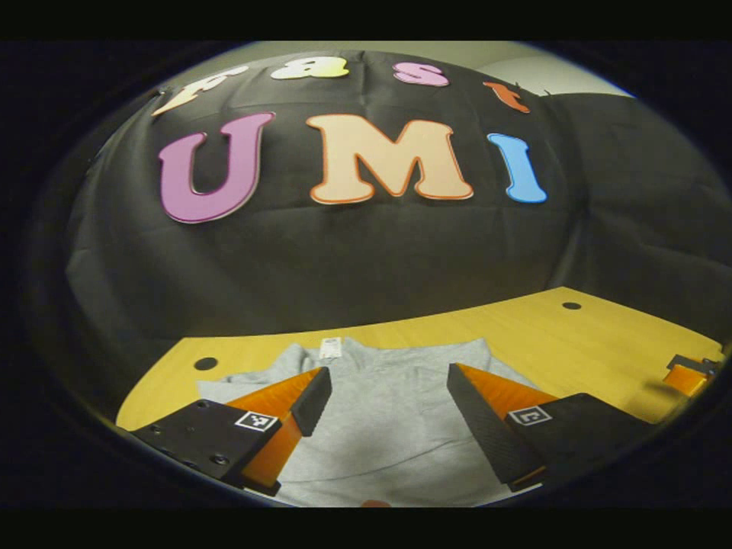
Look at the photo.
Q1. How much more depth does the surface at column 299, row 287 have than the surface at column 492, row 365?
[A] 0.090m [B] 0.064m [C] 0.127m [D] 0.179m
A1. [D] 0.179m

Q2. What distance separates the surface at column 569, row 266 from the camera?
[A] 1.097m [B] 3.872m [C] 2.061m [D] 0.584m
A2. [D] 0.584m

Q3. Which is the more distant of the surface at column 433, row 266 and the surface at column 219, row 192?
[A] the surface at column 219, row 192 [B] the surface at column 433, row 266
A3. [B] the surface at column 433, row 266

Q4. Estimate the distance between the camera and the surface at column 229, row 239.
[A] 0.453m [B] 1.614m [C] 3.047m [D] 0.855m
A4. [A] 0.453m

